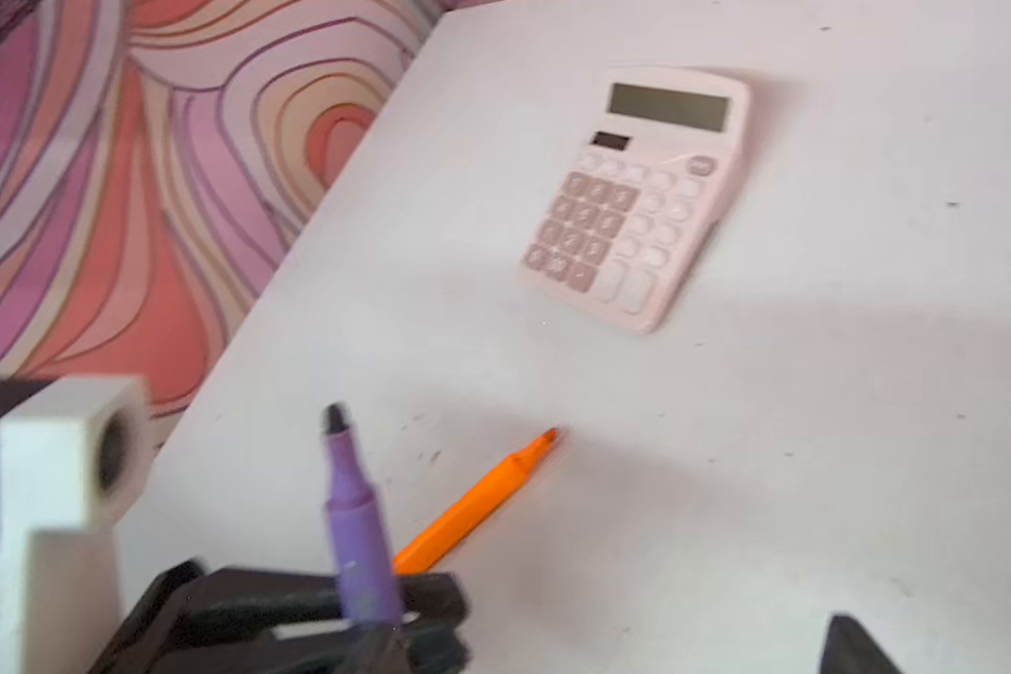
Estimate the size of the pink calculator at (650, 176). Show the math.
True size ≈ 14.9 cm
Edges: (588, 312), (700, 69)
Size in pixels = √((700 - 588)² + (312 - 69)²) = 268 px
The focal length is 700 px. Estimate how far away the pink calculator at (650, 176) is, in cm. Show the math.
Distance = focal length × true size / size in pixels = 700 × 14.9 / 268 = 38.9 cm
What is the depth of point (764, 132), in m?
0.420
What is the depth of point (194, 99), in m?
0.636
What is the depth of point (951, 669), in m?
0.238
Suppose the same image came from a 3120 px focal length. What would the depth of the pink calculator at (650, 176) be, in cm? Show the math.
Distance = focal length × true size / size in pixels = 3120 × 14.9 / 268 = 173.5 cm
